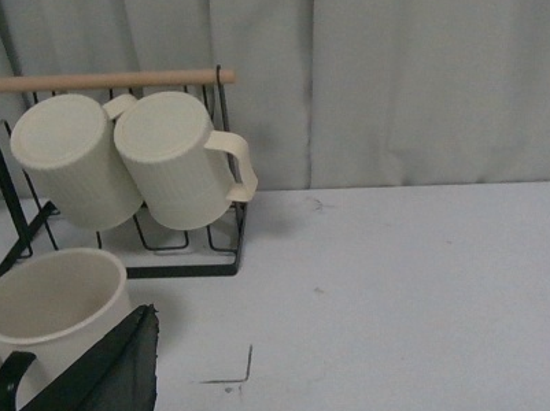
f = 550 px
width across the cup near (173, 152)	0.081 m
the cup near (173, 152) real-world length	0.118 m
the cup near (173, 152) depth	0.409 m
